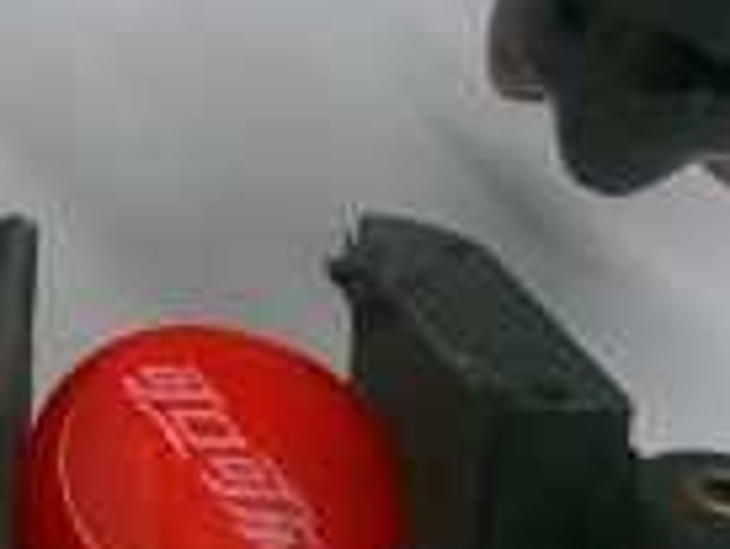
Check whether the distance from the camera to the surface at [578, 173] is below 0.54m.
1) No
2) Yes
2) Yes
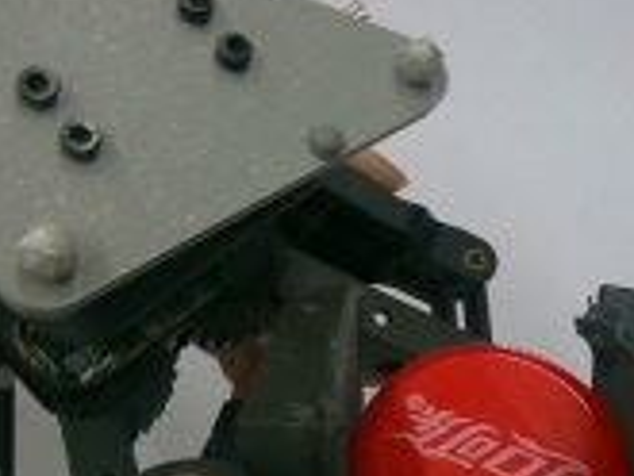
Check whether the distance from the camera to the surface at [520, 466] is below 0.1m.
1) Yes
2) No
1) Yes
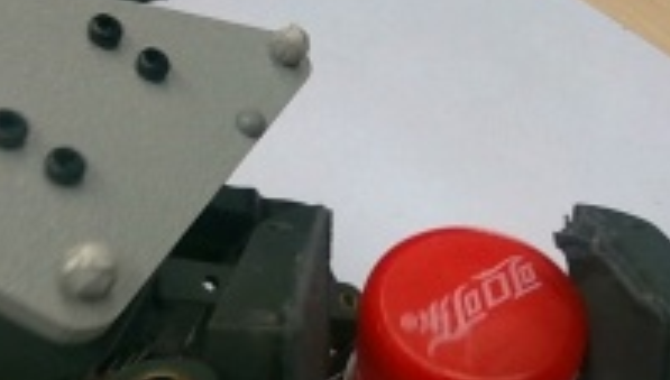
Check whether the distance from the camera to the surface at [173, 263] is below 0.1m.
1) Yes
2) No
2) No
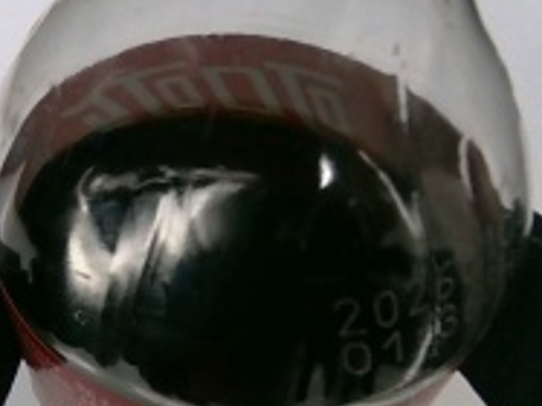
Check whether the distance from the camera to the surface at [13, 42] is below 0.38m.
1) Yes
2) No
1) Yes
